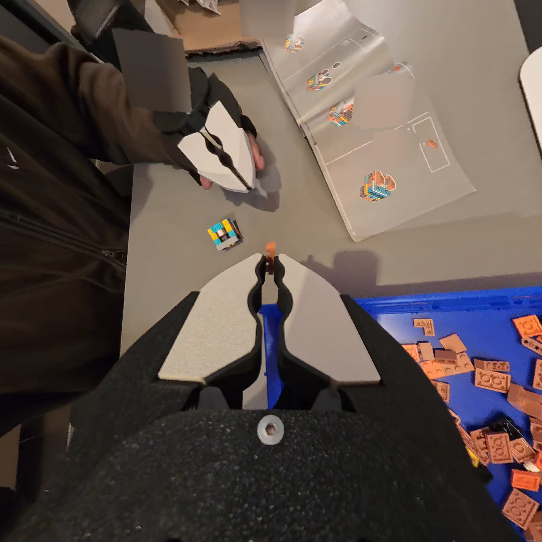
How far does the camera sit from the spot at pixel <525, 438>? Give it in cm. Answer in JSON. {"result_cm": 19}
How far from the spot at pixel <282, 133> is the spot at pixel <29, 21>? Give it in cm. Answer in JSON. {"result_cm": 76}
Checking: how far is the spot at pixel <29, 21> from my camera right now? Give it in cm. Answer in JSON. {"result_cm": 55}
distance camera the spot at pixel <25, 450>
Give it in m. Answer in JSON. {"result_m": 1.44}
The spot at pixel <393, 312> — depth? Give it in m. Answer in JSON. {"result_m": 0.23}
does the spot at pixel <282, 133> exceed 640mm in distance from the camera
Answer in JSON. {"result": false}
